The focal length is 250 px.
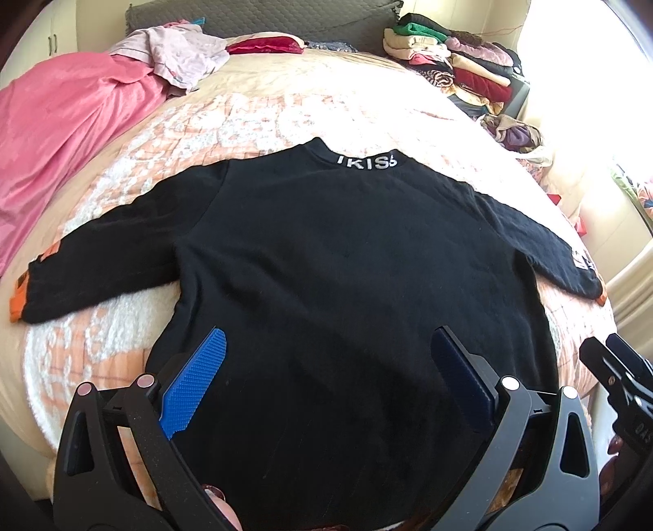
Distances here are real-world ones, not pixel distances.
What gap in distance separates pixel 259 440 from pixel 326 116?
527 mm

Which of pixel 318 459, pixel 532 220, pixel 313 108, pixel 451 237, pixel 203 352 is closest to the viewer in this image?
pixel 203 352

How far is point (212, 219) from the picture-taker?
9.42 inches

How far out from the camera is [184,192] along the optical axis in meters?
0.25

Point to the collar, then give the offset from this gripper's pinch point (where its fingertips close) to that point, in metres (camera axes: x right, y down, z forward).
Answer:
(366, 160), offset (0.058, -0.176, 0.204)

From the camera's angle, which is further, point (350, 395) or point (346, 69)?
point (346, 69)

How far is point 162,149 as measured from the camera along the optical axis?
341 mm

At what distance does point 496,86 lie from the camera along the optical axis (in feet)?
3.71

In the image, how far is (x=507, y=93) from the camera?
1144 mm

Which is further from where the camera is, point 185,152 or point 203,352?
point 185,152

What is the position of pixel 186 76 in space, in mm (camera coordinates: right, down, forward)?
(-434, -572, 533)

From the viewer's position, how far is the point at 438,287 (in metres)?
0.23

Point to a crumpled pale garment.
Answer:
(184, 53)

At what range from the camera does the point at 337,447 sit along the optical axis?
0.14 metres

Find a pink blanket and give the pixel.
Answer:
[61, 135]

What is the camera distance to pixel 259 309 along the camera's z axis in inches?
7.46

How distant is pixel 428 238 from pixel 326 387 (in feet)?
0.64

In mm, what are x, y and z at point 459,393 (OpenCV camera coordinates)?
(51, 51, 76)

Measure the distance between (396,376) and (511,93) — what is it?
2.07 meters

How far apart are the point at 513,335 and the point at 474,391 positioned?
0.682 feet
